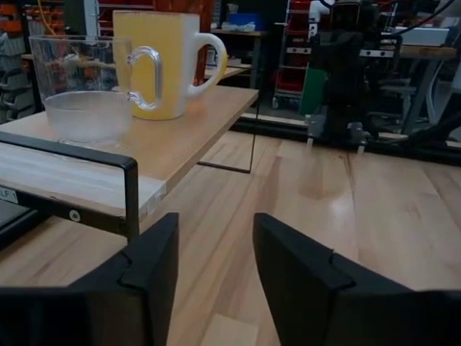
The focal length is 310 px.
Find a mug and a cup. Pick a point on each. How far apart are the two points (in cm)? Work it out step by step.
Mug: at (160, 30), depth ≈ 28.4 cm
Cup: at (84, 63), depth ≈ 22.0 cm
Difference across the image ≈ 7.2 cm
Depth difference = 28.4 - 22.0 = 6.4 cm
Distance = √(difference across the image² + depth difference²) = √(7.2² + 6.4²) = 9.6 cm
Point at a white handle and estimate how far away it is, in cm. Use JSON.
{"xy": [204, 38], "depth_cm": 30.6}
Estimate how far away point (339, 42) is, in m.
0.527
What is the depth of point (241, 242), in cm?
37.4
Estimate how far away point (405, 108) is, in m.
2.290
